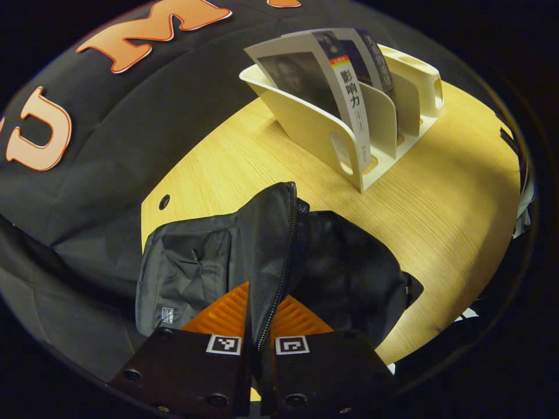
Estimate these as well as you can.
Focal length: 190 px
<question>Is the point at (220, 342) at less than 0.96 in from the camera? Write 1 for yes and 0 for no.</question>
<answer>0</answer>
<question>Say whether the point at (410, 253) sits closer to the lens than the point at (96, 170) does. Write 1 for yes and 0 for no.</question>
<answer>1</answer>
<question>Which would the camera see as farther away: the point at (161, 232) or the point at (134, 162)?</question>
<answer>point at (134, 162)</answer>
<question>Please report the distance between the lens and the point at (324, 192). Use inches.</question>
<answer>11.0</answer>
